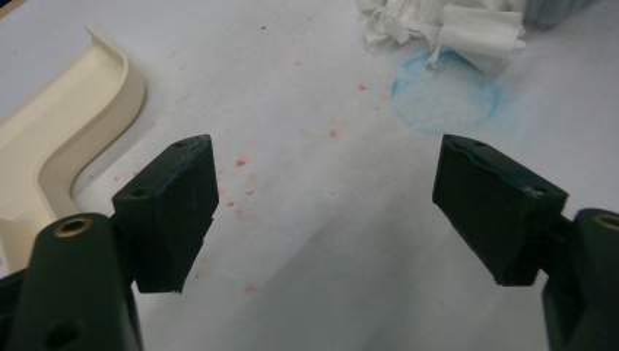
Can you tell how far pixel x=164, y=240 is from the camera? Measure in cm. 7.5 cm
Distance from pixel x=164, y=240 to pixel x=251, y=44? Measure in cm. 15.1 cm
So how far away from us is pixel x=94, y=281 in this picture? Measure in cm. 5.6 cm
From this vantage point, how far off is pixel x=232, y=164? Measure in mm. 153 mm
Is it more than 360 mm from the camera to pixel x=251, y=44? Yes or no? no
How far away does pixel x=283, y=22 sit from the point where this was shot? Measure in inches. 7.7 in
